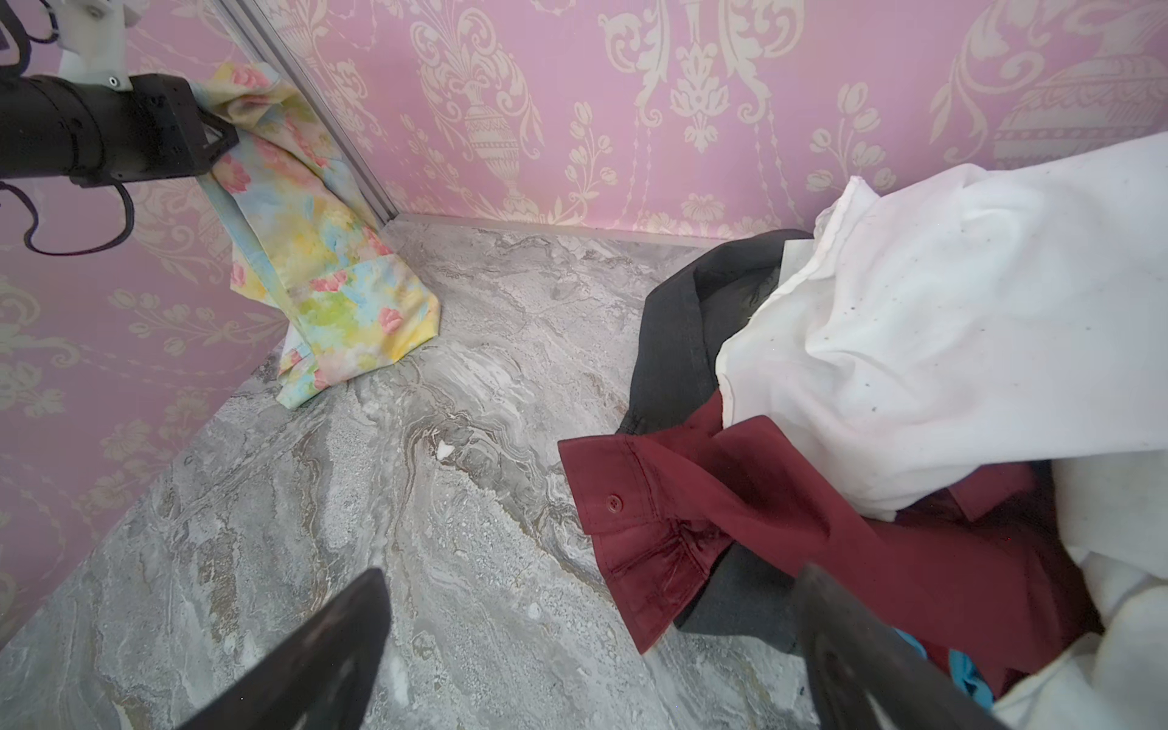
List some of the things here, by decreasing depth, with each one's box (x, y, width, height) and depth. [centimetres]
- black garment: [618, 229, 194, 424]; 38.2 cm
- white cloth: [716, 134, 452, 385]; 21.9 cm
- maroon shirt: [559, 394, 538, 298]; 18.1 cm

